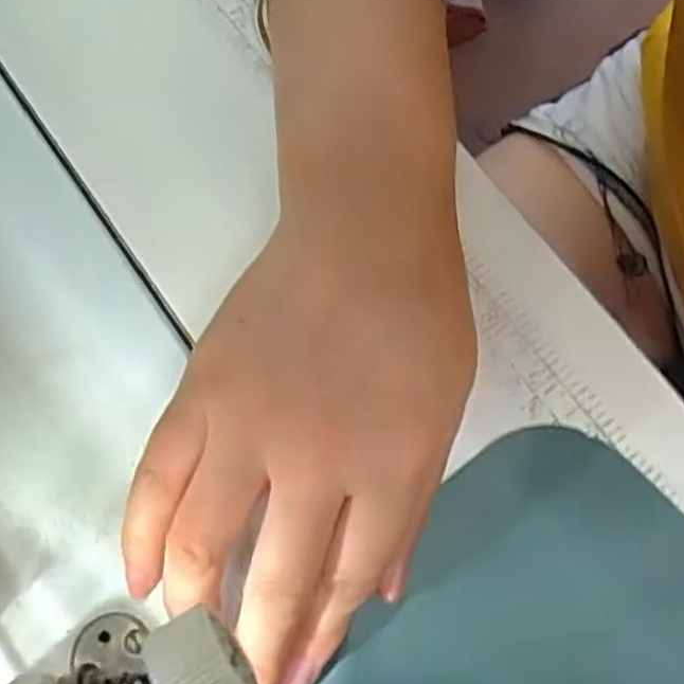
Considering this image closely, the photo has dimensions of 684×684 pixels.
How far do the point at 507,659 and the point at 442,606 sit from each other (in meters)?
0.025

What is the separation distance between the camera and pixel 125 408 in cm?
26.9

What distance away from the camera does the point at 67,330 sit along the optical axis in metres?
0.276

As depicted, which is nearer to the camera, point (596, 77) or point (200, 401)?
point (200, 401)

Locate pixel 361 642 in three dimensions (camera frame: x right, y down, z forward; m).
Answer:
(0.006, 0.091, 0.250)

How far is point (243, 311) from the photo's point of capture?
0.739ft

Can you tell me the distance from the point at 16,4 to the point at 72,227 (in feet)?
0.336

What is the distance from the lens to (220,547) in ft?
0.701

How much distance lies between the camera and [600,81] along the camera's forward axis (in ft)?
1.632

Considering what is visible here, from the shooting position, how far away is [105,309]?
276 millimetres

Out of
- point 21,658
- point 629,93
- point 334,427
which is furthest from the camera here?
point 629,93

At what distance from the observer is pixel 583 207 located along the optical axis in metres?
0.458

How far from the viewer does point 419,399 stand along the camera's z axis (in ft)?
0.700

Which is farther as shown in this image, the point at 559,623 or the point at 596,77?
the point at 596,77

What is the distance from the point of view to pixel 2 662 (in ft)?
0.821

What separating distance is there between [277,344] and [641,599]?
0.142m

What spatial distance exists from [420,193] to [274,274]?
0.160ft

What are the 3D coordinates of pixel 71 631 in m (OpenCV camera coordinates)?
(-0.084, 0.089, 0.253)

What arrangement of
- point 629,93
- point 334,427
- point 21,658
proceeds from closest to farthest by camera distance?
point 334,427 → point 21,658 → point 629,93

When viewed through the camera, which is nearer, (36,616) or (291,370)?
(291,370)

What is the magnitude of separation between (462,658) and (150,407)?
0.126m

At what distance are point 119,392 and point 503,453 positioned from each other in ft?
0.426

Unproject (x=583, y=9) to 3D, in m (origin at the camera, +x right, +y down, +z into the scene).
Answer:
(0.441, -0.606, 1.405)
